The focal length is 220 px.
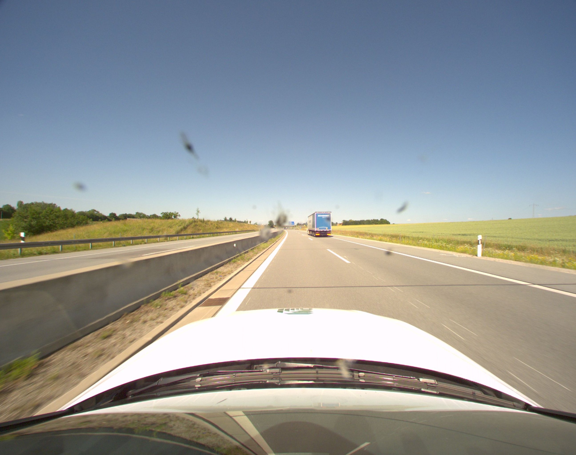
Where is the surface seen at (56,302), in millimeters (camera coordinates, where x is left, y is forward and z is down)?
(3086, 2825, 988)

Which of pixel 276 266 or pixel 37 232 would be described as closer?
pixel 276 266

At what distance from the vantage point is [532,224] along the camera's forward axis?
52662 millimetres

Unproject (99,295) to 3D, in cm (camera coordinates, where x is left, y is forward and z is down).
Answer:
(304, 340, 108)

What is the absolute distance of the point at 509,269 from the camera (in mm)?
7288

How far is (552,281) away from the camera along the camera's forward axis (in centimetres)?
572

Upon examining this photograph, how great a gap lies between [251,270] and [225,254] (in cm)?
202

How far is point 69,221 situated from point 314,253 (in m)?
65.5

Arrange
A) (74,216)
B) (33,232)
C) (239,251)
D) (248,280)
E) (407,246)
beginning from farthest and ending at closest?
1. (74,216)
2. (33,232)
3. (407,246)
4. (239,251)
5. (248,280)

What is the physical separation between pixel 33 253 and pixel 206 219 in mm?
46747

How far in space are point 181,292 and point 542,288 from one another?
27.8ft

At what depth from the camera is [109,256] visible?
37.4 feet

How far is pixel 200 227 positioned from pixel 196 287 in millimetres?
47415

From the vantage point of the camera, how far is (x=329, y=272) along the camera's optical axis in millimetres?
7313

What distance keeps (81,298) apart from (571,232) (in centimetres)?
5579

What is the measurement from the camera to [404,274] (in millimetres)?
6831

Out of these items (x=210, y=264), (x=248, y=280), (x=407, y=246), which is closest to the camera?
(x=248, y=280)

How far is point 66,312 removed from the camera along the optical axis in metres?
2.94

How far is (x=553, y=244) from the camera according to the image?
77.2 feet

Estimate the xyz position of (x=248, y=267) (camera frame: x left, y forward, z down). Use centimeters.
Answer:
(179, 876, 164)

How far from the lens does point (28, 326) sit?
249 centimetres

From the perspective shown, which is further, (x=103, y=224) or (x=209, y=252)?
(x=103, y=224)

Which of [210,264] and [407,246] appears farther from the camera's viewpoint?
[407,246]
